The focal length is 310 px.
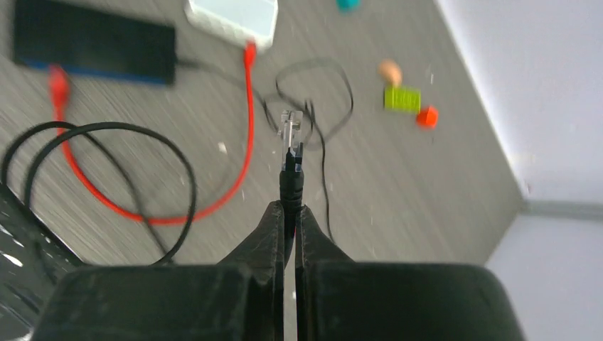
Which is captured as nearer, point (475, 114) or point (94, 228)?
point (94, 228)

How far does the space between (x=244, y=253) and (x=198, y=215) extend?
0.302m

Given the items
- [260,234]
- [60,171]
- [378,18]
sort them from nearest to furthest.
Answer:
[260,234] < [60,171] < [378,18]

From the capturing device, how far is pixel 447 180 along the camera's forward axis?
0.590m

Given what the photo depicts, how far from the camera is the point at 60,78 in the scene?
293mm

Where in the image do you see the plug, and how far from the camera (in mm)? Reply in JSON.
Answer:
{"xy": [291, 128], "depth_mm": 118}

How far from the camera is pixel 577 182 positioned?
0.633m

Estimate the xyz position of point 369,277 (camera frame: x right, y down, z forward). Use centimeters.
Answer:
(0.8, 1.1, 3.3)

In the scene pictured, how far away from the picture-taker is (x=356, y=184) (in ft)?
1.593

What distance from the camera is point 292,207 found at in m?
0.131

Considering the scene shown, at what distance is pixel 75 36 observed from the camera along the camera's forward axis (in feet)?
0.961

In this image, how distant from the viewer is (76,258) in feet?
1.022

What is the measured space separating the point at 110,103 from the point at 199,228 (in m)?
0.170

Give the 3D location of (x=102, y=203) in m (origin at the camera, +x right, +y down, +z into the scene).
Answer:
(-0.207, 0.031, 0.322)

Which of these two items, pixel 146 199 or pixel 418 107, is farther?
pixel 418 107

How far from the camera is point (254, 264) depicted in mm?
76

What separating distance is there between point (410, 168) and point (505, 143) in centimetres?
30.3

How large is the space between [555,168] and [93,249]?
0.833 metres
